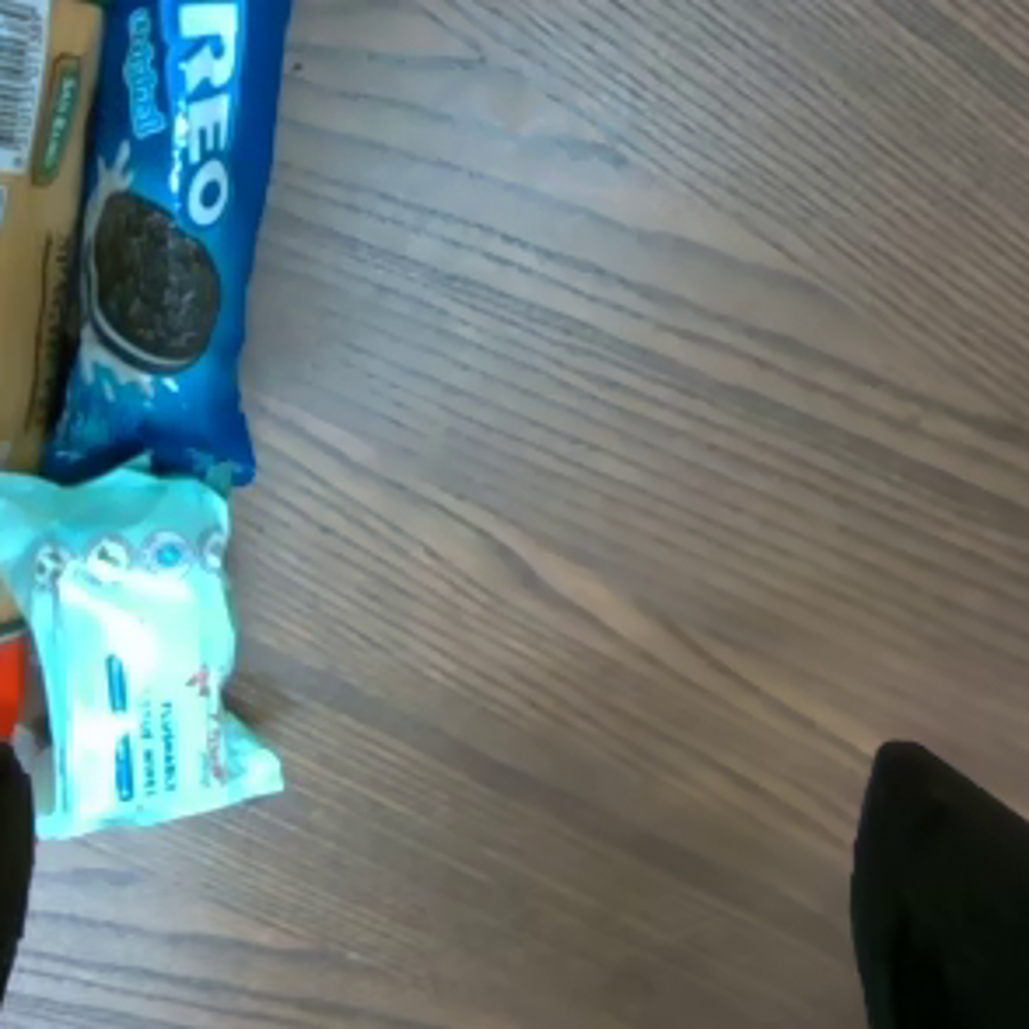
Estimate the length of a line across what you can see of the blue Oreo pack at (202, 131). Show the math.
True size ≈ 4.5 cm
Edges: (97, 118), (271, 140)
Apparent size = √((271 − 97)² + (140 − 118)²) = 175 px
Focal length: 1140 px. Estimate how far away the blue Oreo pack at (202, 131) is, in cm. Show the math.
Depth = focal length × true size / apparent size = 1140 × 4.5 / 175 = 29.3 cm
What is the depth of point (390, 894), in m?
0.397
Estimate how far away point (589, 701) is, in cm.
39.3
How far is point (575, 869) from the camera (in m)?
0.408
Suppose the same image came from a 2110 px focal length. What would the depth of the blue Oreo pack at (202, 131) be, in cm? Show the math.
Depth = focal length × true size / apparent size = 2110 × 4.5 / 175 = 54.3 cm
